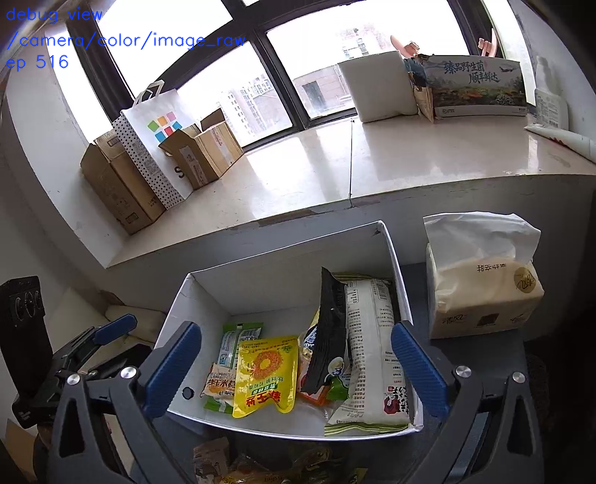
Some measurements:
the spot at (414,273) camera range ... 30.8 cm
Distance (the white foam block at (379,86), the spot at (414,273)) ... 45.8 cm
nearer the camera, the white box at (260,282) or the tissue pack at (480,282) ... The tissue pack
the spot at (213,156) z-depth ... 65.3 cm
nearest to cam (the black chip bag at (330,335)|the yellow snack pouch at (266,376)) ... The black chip bag
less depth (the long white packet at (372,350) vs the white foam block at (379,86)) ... The long white packet
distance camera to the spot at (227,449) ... 20.8 cm
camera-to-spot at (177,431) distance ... 25.8 cm
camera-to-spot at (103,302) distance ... 99.9 cm
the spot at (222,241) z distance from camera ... 38.9 cm
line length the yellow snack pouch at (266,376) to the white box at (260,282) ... 13.0 cm
